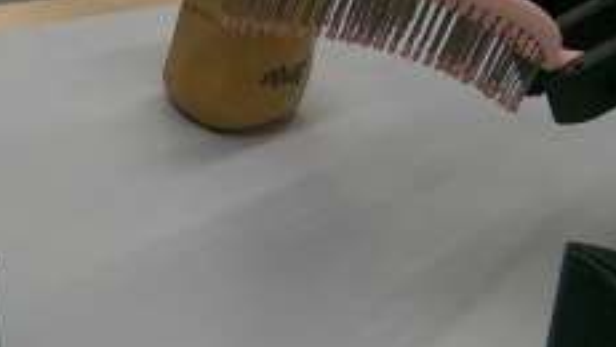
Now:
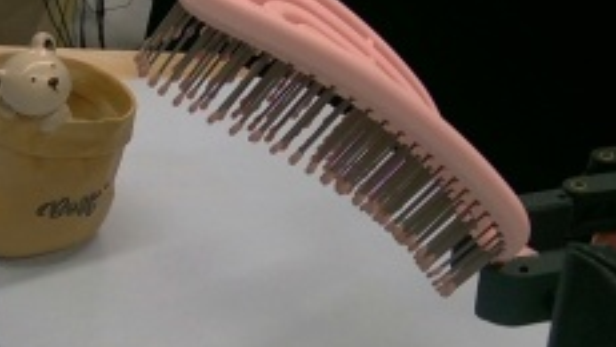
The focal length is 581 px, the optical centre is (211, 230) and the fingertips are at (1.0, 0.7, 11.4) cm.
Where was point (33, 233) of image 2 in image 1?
[258, 103]
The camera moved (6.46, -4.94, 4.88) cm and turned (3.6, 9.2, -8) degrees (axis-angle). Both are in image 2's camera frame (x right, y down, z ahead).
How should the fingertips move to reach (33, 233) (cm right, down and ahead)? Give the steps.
Match in image 1: (258, 103)
Lens distortion: small
Without the rotation = (258, 103) rotated by (-3.6, -9.2, 8) degrees = (179, 142)
Disparity in x = 179 − 33 = 146 px
Pixels from centre = 179 − 211 = -32 px
Depth = (focal length × move right − pixels from centre × move ahead) ÷ disparity = (581 × 6.46 − (-32) × 4.88) ÷ 146 = (3753.26 − (-156.16)) ÷ 146 = 3909.42 ÷ 146 = 26.8 cm
Right of the camera = (x − centre x) × depth ÷ focal length = (33 − 211) × 26.8 ÷ 581 = -8.2 cm
Down from the camera = (y − centre y) × depth ÷ focal length = (233 − 230) × 26.8 ÷ 581 = 0.1 cm
Offset = (right, down, depth) − fingertips = (-8.2, 0.1, 26.8) − (1.0, 0.7, 11.4) = (-9.2, -0.6, 15.4) cm
Would the fingertips close on that exact spot? no
